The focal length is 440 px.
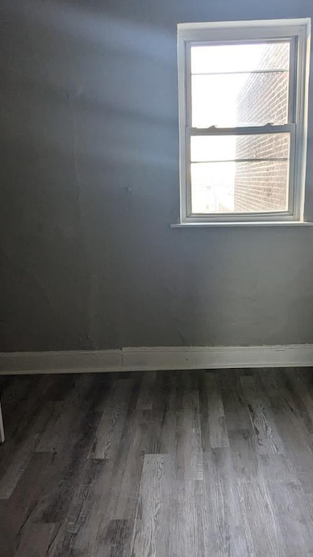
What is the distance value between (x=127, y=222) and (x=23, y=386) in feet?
4.22

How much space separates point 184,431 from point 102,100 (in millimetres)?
2025

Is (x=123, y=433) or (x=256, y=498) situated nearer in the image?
(x=256, y=498)

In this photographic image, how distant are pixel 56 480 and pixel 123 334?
1193mm

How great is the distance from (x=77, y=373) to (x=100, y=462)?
1028mm

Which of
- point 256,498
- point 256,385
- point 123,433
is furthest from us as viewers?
point 256,385

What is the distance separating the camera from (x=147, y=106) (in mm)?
2720

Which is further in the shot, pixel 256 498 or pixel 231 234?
pixel 231 234

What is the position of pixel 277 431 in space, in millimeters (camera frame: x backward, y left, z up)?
(-2289, -639, -801)

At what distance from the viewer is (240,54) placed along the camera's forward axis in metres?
2.73

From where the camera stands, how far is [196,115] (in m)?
2.79

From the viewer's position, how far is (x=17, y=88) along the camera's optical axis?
276 centimetres

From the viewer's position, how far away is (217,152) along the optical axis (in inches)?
111

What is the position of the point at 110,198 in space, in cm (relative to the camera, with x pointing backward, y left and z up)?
(-286, 30, 52)

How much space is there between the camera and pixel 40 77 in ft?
8.96

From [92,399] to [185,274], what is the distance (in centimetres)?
100

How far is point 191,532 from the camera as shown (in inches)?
66.0

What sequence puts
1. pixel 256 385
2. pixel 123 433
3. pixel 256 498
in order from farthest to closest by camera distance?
1. pixel 256 385
2. pixel 123 433
3. pixel 256 498

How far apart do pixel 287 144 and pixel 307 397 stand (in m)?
1.59

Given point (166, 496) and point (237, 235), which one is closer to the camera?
point (166, 496)

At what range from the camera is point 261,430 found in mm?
2303

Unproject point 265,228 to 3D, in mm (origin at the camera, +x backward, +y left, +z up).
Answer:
(-2833, -716, 326)

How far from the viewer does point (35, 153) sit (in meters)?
2.84
